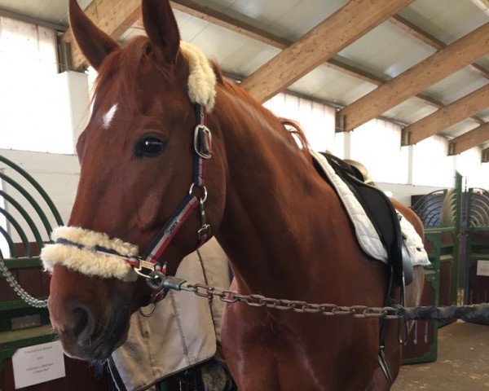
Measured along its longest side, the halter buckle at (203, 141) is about 0.08 metres.
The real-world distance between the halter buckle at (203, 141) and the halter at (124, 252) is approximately 0.29 metres.
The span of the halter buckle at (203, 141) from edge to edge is 0.04 metres.
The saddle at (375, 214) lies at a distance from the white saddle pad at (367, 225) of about 0.15 metres.
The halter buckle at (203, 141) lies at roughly 1.03 metres from the camera.
